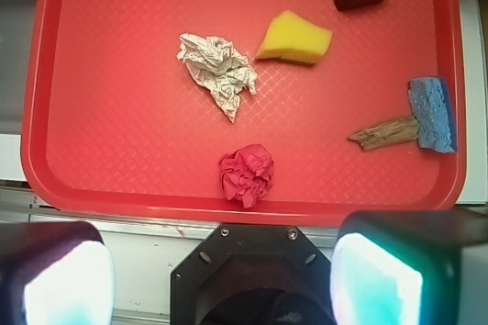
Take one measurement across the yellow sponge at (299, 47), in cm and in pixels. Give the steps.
Real size ~ 5.4 cm
Edges: (266, 32), (322, 58)
Size in pixels = sqrt((322 - 266)**2 + (58 - 32)**2) = 62 px
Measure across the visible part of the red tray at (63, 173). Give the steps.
Real size ~ 40.5 cm
Edges: (31, 53), (461, 77)
Size in pixels = sqrt((461 - 31)**2 + (77 - 53)**2) = 431 px
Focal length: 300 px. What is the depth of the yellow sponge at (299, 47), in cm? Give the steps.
Distance = focal length * real size / size in pixels = 300 * 5.4 / 62 = 26.1 cm
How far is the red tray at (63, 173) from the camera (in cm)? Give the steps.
Distance = focal length * real size / size in pixels = 300 * 40.5 / 431 = 28.2 cm
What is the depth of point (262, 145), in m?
0.277
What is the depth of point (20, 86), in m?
0.312
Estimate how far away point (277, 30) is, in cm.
26.2
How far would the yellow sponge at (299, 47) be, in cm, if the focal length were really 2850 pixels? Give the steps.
Distance = focal length * real size / size in pixels = 2850 * 5.4 / 62 = 248.2 cm
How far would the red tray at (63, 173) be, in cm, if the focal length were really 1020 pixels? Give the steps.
Distance = focal length * real size / size in pixels = 1020 * 40.5 / 431 = 95.8 cm
